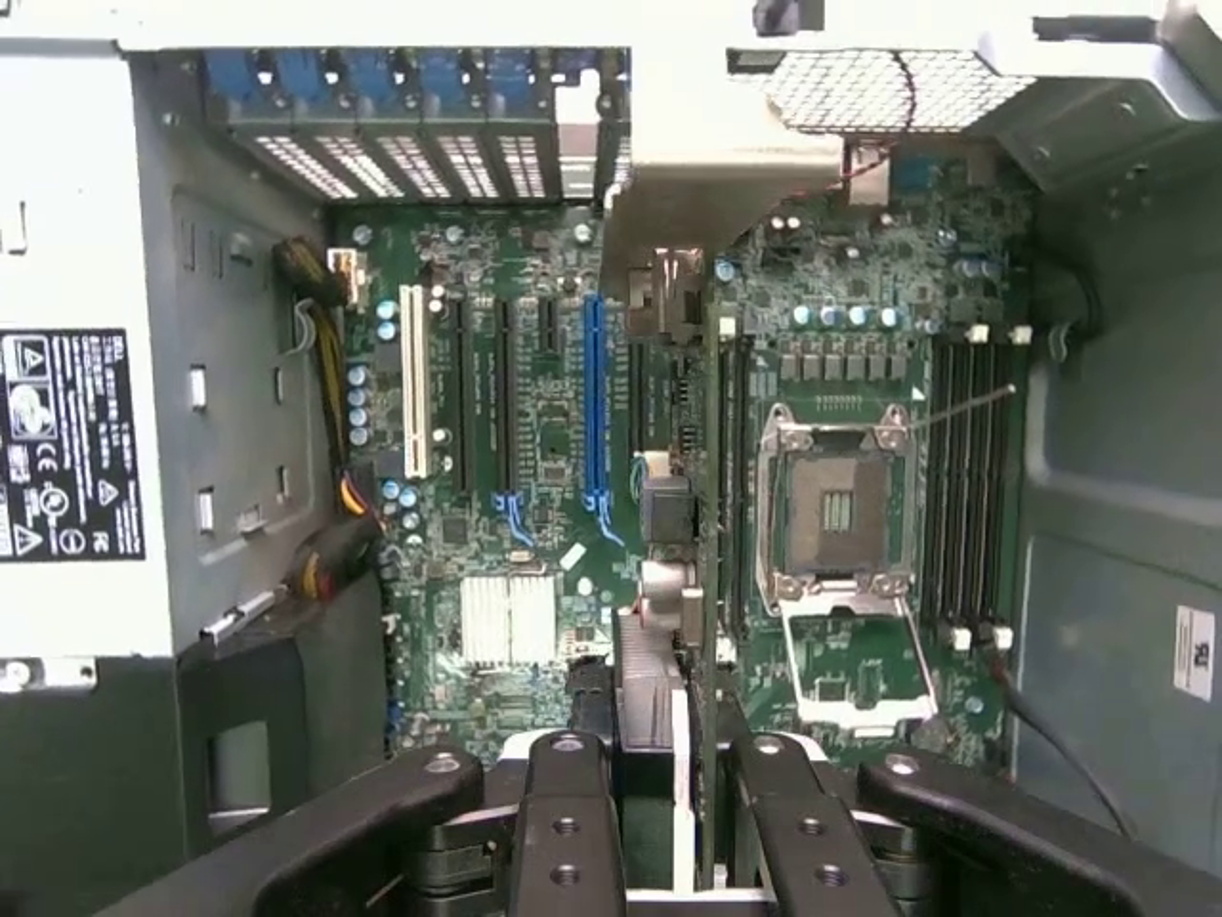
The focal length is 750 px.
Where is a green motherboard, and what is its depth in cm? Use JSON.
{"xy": [510, 558], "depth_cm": 35.8}
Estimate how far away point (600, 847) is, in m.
0.080
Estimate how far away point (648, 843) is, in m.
0.111
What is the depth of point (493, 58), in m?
0.215
